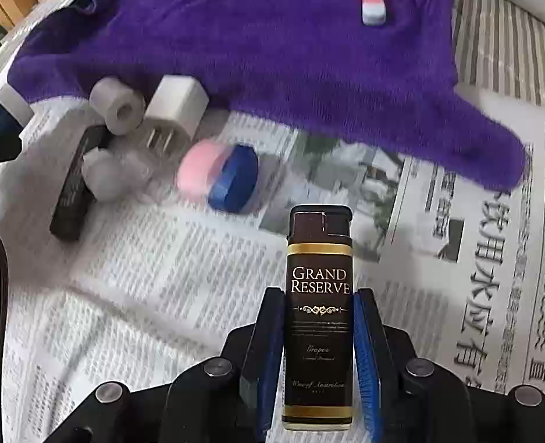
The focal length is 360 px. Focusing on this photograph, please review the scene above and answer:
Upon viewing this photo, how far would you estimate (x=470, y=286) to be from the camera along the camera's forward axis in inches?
5.63

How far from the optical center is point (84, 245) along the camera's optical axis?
0.188m

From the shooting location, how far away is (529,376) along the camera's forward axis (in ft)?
0.390

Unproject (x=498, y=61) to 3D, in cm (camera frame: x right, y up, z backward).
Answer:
(15.2, 11.0, -19.1)

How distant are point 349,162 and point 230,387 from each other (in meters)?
0.134

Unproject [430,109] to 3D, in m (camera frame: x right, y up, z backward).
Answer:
(0.070, 0.051, -0.145)

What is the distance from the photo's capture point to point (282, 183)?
7.17 inches

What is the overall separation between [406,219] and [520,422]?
119 millimetres

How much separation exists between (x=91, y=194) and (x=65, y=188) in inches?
0.74

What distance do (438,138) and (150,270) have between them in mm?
157

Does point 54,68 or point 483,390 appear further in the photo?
point 54,68

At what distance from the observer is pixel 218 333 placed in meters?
0.155

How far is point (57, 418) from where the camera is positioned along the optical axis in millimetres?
149

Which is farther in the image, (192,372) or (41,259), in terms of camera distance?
(41,259)

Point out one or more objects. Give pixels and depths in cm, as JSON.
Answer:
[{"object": "lighter", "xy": [319, 313], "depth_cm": 11.4}]

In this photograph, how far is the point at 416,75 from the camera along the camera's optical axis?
0.159 meters

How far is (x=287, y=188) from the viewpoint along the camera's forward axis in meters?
0.181

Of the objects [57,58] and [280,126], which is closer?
[280,126]
